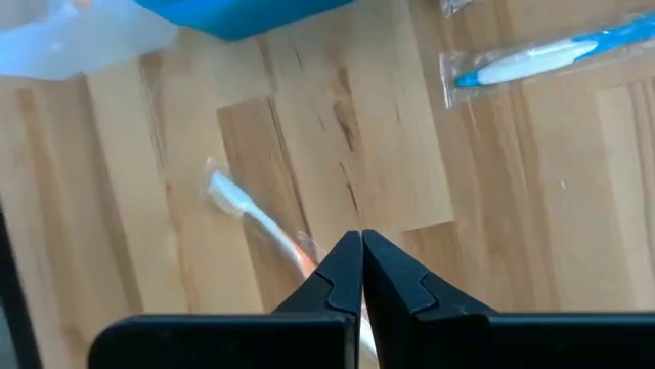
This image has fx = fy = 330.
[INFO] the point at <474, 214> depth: 19 centimetres
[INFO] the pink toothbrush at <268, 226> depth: 21 centimetres
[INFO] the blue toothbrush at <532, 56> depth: 18 centimetres
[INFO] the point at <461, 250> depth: 19 centimetres
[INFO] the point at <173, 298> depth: 22 centimetres
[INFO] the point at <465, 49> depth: 19 centimetres
